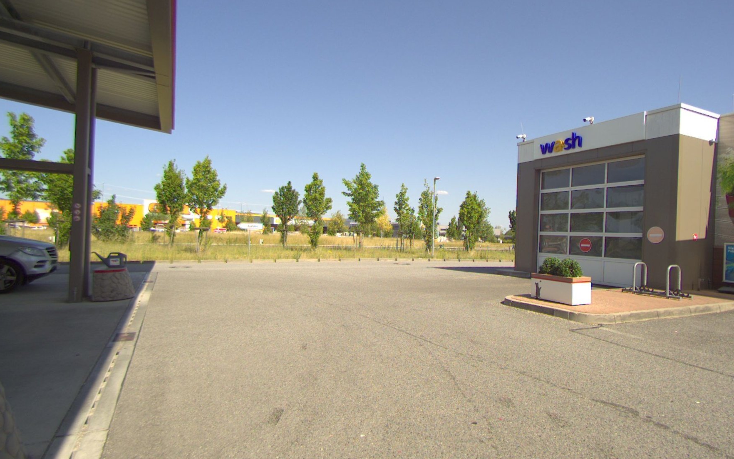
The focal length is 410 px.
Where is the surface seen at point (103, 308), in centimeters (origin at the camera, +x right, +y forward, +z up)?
(-459, 719, -132)

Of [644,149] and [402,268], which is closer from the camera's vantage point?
[644,149]

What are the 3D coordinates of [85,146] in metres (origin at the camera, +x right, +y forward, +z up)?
(-5.80, 8.50, 1.63)

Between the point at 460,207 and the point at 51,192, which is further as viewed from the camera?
the point at 460,207

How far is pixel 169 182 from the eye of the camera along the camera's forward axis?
26.8 meters

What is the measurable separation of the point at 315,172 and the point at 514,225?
15.9 m

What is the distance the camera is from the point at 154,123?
44.3 feet

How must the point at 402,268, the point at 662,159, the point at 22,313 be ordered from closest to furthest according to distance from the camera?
the point at 22,313 → the point at 662,159 → the point at 402,268

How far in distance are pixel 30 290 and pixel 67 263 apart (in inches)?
86.0

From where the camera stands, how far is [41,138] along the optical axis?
2007cm

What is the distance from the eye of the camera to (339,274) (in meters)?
13.1

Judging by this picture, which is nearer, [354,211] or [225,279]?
[225,279]

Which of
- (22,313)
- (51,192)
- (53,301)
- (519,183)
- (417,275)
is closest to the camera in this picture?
(22,313)

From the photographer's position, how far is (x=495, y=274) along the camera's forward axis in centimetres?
1329

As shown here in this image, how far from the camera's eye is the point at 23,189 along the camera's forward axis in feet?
64.1

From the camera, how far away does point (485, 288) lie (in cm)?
1005

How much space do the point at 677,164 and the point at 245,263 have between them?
14.2 meters

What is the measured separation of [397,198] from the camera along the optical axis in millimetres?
34469

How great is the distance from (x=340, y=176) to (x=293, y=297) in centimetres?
2239

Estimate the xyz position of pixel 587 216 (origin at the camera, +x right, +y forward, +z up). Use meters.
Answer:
(8.71, 16.12, 0.50)

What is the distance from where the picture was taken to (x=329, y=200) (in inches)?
1072

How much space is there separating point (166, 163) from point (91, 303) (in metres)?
22.3

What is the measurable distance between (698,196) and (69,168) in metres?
14.4
